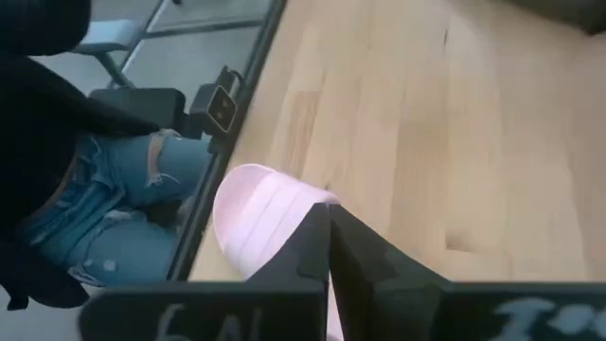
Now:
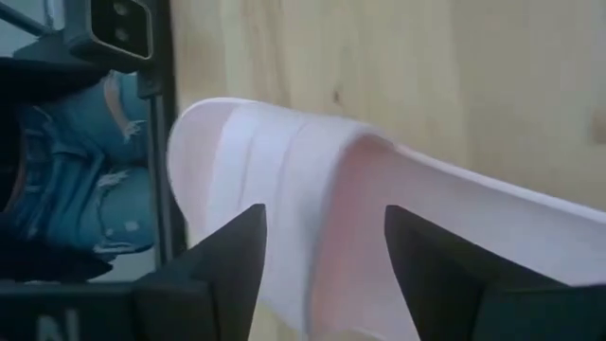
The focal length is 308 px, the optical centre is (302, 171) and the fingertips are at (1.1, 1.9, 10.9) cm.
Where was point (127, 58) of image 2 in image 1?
[217, 128]
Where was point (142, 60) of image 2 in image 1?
[223, 131]
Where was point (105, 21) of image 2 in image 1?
[215, 107]
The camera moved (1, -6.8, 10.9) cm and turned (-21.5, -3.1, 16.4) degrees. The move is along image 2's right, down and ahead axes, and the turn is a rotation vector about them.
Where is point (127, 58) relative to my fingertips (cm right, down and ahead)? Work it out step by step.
Same point in image 1: (217, 128)
Lens distortion: small
Without the rotation = (217, 128) rotated by (21.5, 3.1, -16.4) degrees = (199, 29)
Disparity in x = 199 - 127 = 72 px
Pixels from centre = 199 - 302 = -103 px
Depth = (focal length * move right - pixels from centre * move ahead) / disparity = (308 * 1 - (-103) * 10.9) / 72 = (308 - (-1122.7)) / 72 = 1430.7 / 72 = 19.9 cm
Right of the camera = (x - centre x) * depth / focal length = (127 - 302) * 19.9 / 308 = -11.3 cm
Down from the camera = (y - centre y) * depth / focal length = (58 - 171) * 19.9 / 308 = -7.3 cm
Offset = (right, down, depth) - fingertips = (-11.3, -7.3, 19.9) - (1.1, 1.9, 10.9) = (-12.4, -9.2, 9.0) cm
Would the fingertips close on that exact spot? no
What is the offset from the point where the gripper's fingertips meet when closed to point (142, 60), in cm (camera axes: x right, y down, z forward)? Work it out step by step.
Same point in image 1: (223, 131)
Lens distortion: small
Without the rotation = (223, 131) rotated by (21.5, 3.1, -16.4) degrees = (206, 30)
Disparity in x = 206 - 142 = 64 px
Pixels from centre = 206 - 302 = -96 px
Depth = (focal length * move right - pixels from centre * move ahead) / disparity = (308 * 1 - (-96) * 10.9) / 64 = (308 - (-1046.4)) / 64 = 1354.4 / 64 = 21.2 cm
Right of the camera = (x - centre x) * depth / focal length = (142 - 302) * 21.2 / 308 = -11.0 cm
Down from the camera = (y - centre y) * depth / focal length = (60 - 171) * 21.2 / 308 = -7.6 cm
Offset = (right, down, depth) - fingertips = (-11.0, -7.6, 21.2) - (1.1, 1.9, 10.9) = (-12.1, -9.5, 10.3) cm
Would the fingertips close on that exact spot? no
